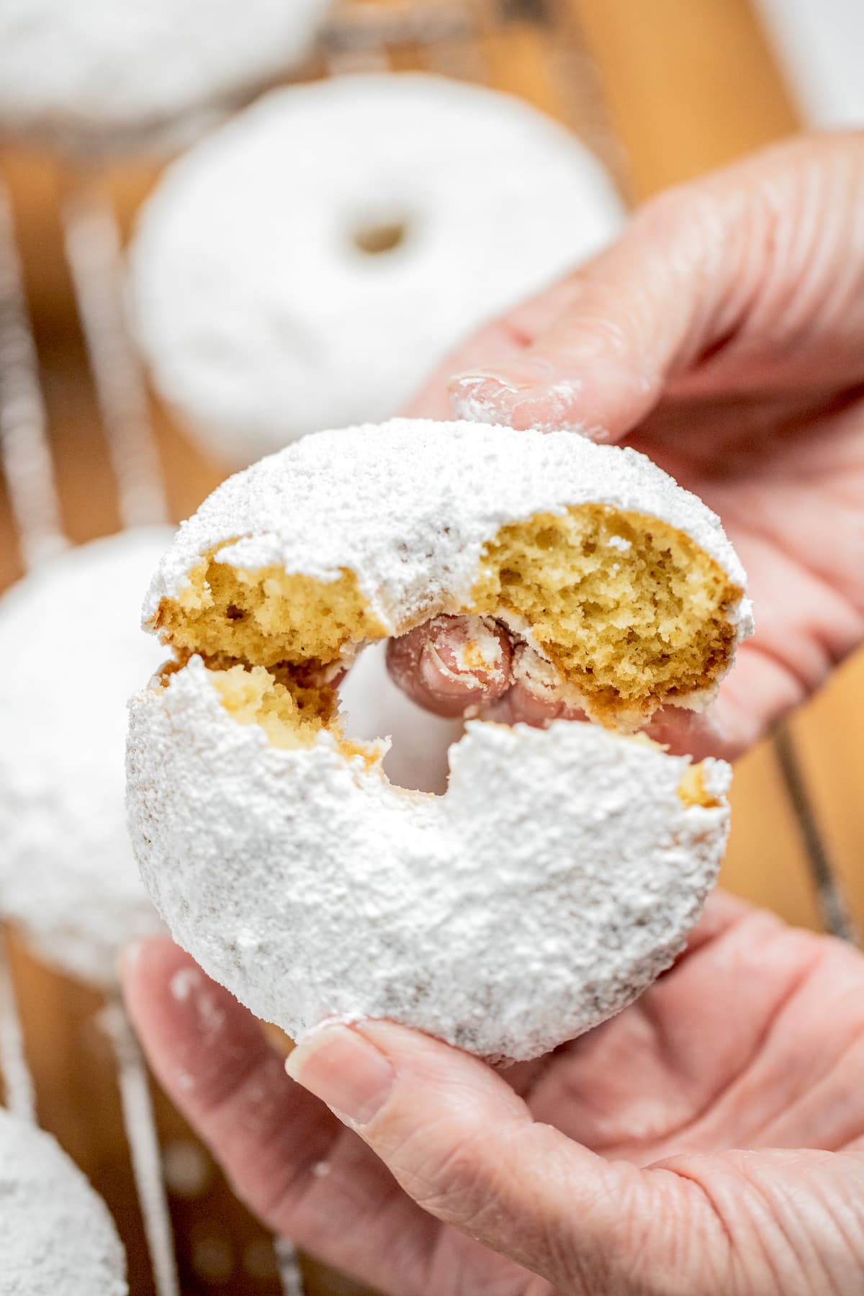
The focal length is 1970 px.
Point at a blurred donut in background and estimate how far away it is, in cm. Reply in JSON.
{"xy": [348, 248], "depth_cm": 31.7}
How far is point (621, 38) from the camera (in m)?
0.375
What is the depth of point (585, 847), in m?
0.182
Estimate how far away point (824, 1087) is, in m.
0.221
